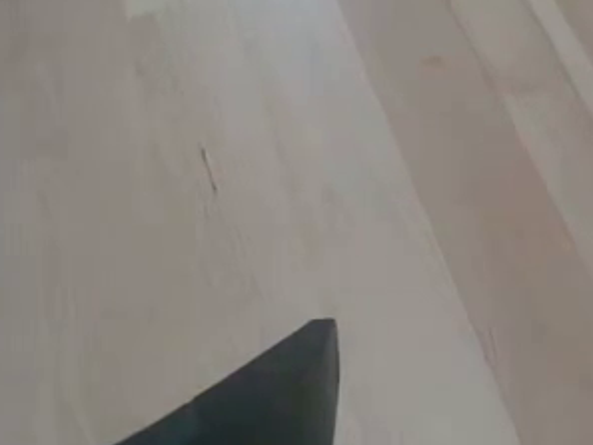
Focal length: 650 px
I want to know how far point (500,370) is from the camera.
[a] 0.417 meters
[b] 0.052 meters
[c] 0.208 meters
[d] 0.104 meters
[c]

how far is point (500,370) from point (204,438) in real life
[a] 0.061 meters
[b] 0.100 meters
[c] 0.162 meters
[c]

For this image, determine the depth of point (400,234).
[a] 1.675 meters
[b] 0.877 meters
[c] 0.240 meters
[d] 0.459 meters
[c]

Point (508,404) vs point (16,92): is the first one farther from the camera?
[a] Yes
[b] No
[b]

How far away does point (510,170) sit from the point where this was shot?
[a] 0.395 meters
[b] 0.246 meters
[b]

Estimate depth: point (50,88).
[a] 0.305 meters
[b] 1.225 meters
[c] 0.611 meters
[a]

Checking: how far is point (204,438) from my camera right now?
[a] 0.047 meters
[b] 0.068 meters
[b]

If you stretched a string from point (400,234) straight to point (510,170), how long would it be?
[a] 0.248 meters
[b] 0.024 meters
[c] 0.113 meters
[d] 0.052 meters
[d]

